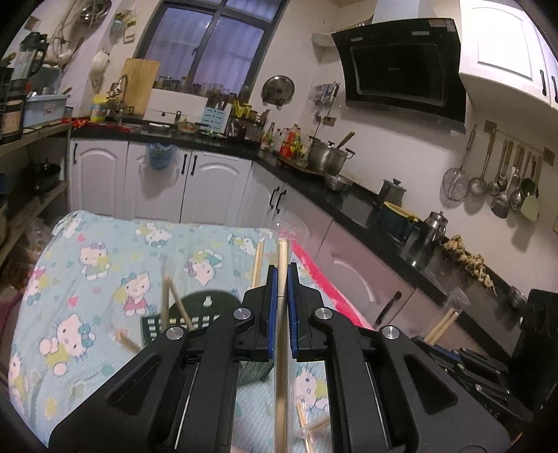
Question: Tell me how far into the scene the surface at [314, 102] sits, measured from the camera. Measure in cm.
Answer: 171 cm.

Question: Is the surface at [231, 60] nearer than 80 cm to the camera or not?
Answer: No.

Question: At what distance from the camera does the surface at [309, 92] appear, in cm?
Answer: 177 cm.

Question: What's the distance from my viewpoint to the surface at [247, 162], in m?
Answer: 1.37 m.

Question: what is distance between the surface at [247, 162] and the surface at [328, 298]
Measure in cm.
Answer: 108 cm.

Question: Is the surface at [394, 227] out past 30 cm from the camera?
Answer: Yes.

